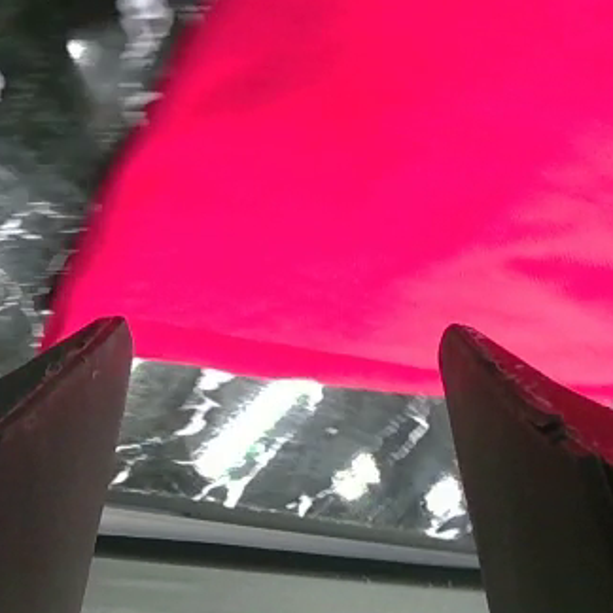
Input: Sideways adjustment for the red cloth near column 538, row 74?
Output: right 5.6cm
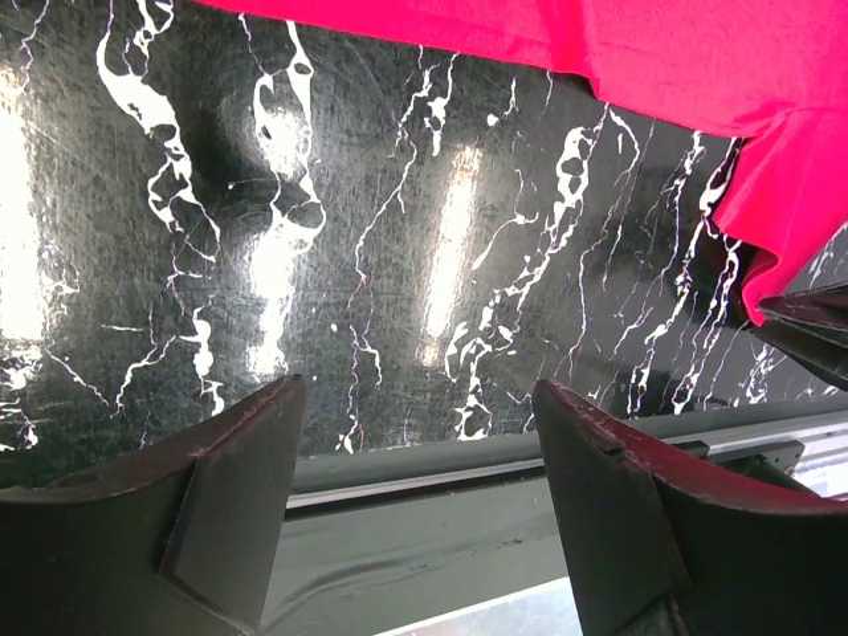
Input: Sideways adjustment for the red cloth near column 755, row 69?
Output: right 20.8cm
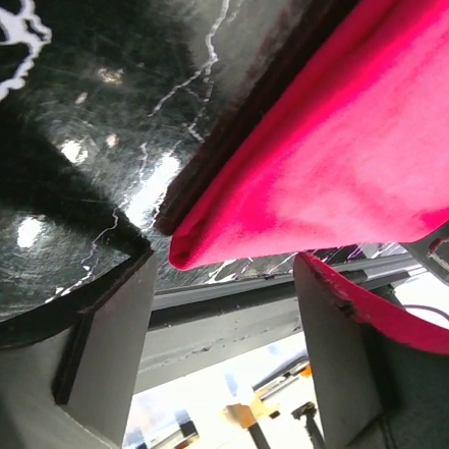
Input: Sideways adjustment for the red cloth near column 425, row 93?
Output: right 6.9cm
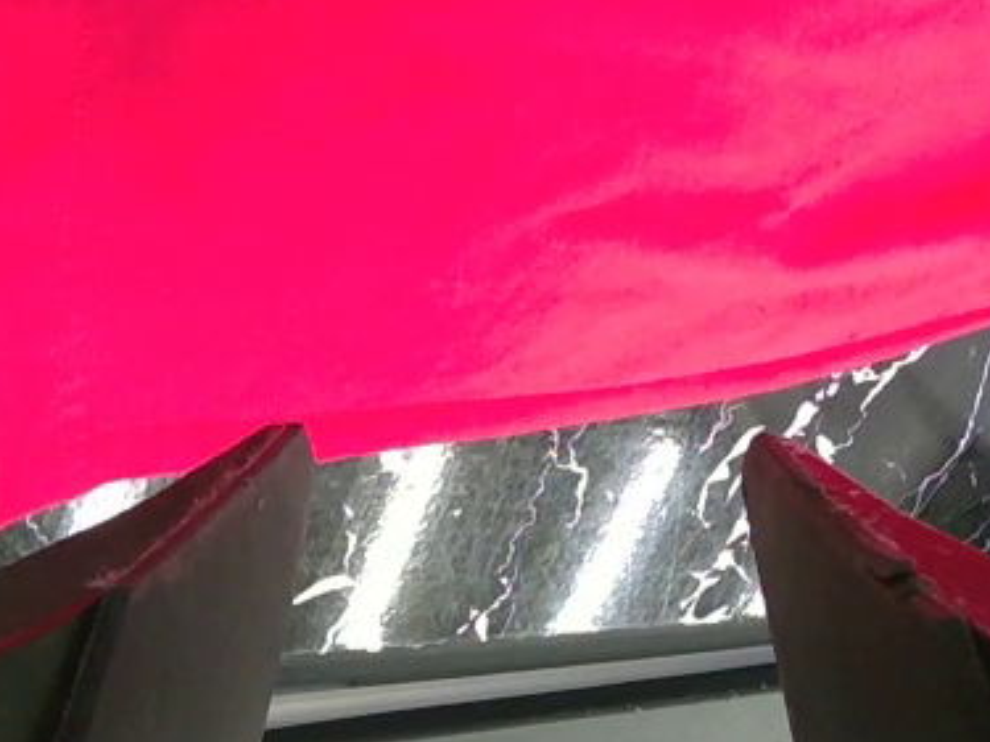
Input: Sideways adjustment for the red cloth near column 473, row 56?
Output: left 1.1cm
